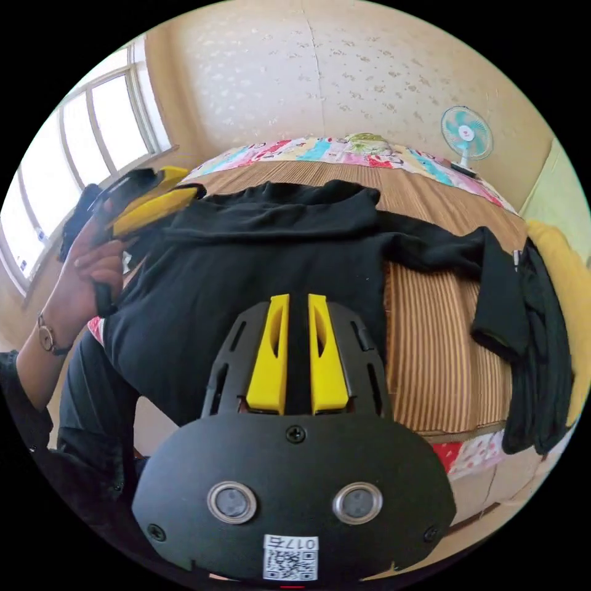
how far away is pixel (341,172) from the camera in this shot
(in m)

Somewhere near 0.549 m.

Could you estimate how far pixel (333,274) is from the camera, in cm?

Estimated at 25.1 cm.

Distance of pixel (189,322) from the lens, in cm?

Roughly 23.0 cm.

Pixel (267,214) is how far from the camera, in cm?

Close to 35.3 cm.

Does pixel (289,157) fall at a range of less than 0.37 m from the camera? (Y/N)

N

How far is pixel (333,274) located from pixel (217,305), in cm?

roughly 18.2 cm

